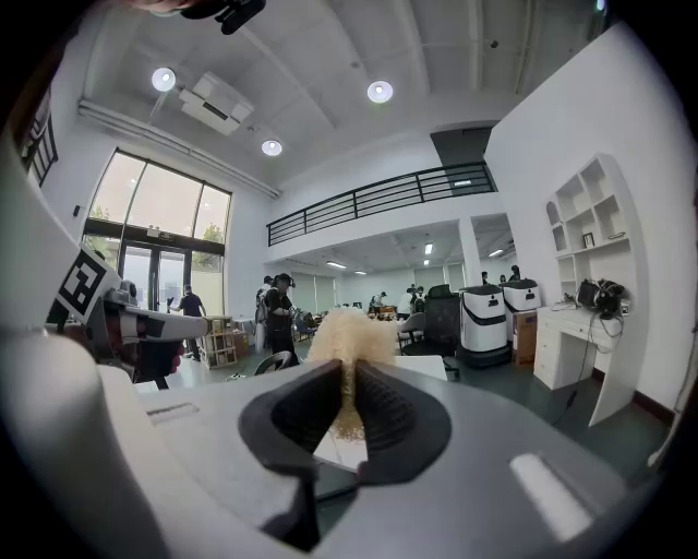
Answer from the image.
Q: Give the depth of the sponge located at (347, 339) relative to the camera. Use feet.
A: 0.4ft
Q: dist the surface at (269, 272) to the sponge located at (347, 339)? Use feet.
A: 17.0ft
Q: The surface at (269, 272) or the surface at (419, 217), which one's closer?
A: the surface at (419, 217)
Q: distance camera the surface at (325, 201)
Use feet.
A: 13.2ft
